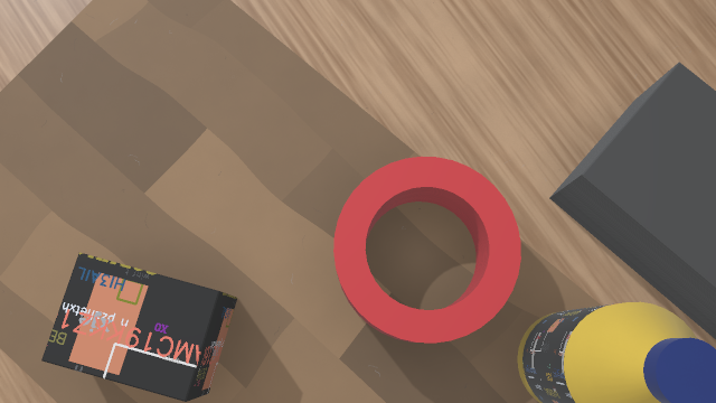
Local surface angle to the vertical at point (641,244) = 0 degrees
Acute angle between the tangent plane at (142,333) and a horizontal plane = 0 degrees
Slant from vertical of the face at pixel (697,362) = 90 degrees
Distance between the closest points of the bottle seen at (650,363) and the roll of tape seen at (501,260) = 1.1 inches
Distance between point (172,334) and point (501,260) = 7.9 inches
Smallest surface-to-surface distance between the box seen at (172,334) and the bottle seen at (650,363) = 7.5 inches
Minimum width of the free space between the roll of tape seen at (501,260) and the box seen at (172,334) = 2.7 inches
